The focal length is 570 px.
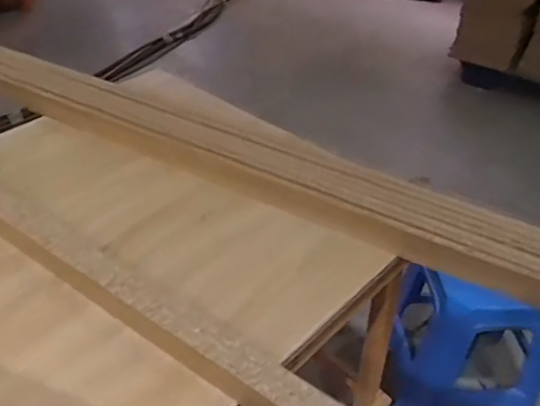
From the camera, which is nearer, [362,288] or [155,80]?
[362,288]

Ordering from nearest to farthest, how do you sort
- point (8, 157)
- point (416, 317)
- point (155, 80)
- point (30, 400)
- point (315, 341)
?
1. point (30, 400)
2. point (315, 341)
3. point (8, 157)
4. point (155, 80)
5. point (416, 317)

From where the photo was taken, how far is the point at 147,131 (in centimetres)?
112.9

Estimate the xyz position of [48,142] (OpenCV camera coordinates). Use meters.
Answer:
(-0.451, -0.122, 1.137)

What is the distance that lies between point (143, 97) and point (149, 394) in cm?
69.2

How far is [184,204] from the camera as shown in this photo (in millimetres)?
1001

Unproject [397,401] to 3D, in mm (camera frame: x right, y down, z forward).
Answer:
(341, 533, 1552)

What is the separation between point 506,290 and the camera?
2.879ft

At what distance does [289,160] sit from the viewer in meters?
1.018

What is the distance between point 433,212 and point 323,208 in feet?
0.577

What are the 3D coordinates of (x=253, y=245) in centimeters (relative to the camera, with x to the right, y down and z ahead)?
(-2.8, 6.8, 92.8)

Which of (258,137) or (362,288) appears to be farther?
(258,137)

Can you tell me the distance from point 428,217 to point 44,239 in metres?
0.604

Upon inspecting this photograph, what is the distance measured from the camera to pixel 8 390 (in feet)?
2.349

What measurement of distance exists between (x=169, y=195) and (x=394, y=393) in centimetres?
91.1

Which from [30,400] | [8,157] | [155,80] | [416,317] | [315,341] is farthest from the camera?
[416,317]

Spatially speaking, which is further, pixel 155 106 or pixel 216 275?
pixel 155 106

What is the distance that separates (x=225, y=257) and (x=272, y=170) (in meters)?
0.185

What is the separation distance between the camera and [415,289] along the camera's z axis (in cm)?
161.3

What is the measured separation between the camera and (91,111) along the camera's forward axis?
1195 mm

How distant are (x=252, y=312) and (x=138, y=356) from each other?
0.603ft

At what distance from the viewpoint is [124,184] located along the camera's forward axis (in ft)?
3.384

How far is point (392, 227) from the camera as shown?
92.2cm
